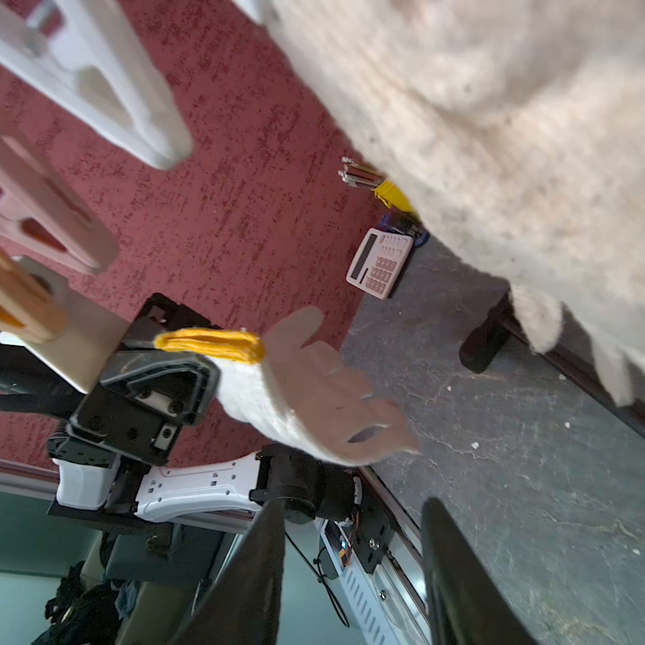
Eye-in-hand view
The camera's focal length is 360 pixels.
Q: how far left right up down to get on the white clothespin at (x=89, y=65)
A: right by 6 centimeters / down by 10 centimeters B: right by 6 centimeters / up by 10 centimeters C: left by 6 centimeters / up by 10 centimeters D: left by 6 centimeters / down by 10 centimeters
A: C
Q: Looking down the gripper's axis, how far ahead of the tips is the white clothespin at (x=89, y=65)?
A: 11 centimeters B: 6 centimeters C: 4 centimeters
A: C
